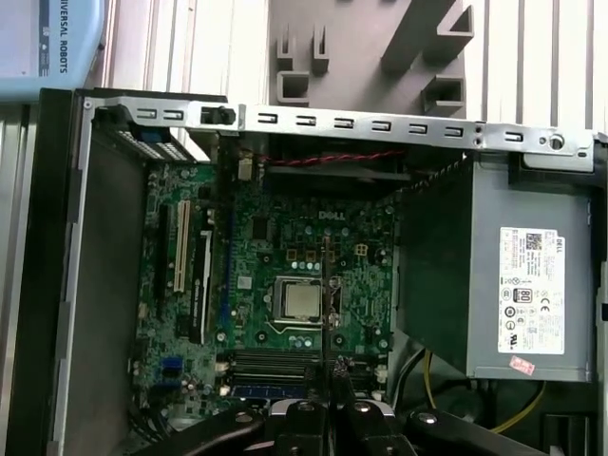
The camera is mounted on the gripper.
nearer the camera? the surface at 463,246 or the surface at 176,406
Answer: the surface at 463,246
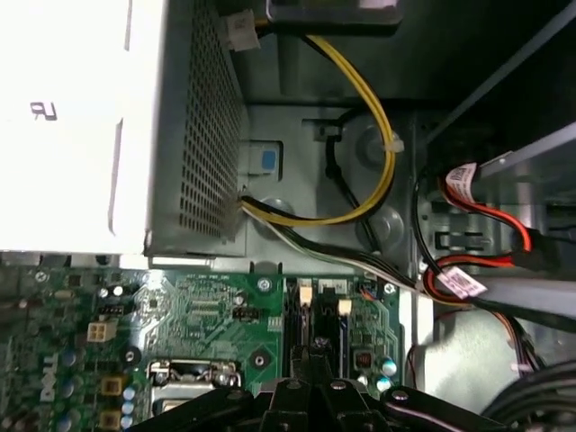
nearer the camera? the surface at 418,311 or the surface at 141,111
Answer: the surface at 141,111
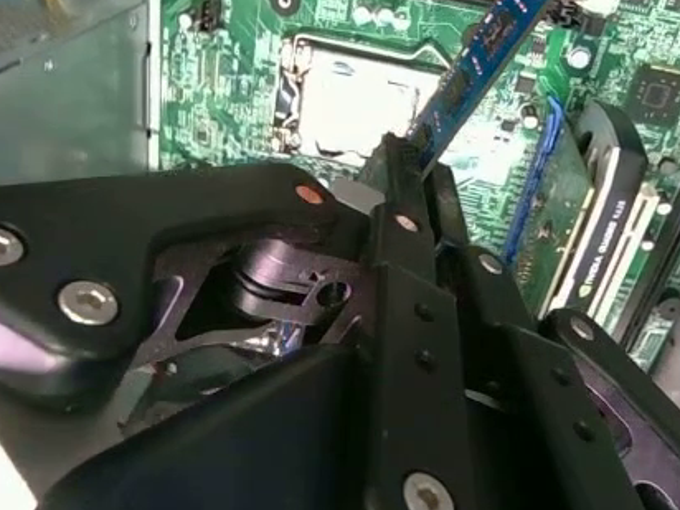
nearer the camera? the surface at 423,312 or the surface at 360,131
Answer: the surface at 423,312
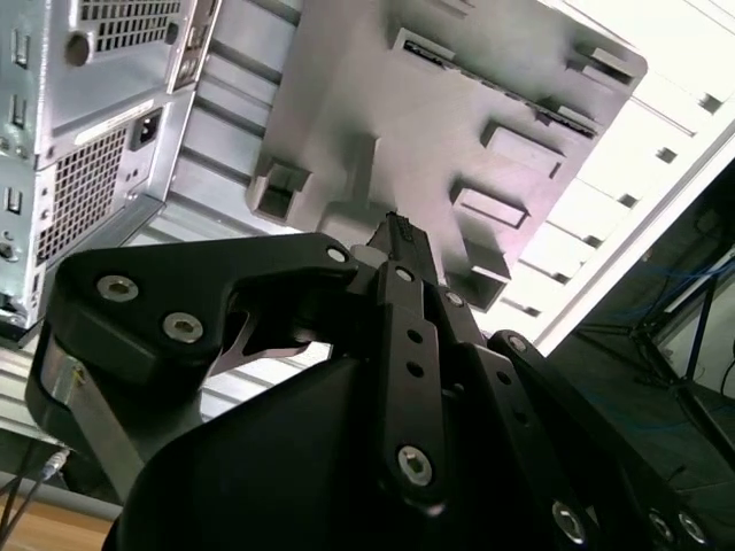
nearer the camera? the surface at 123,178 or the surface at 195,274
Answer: the surface at 195,274
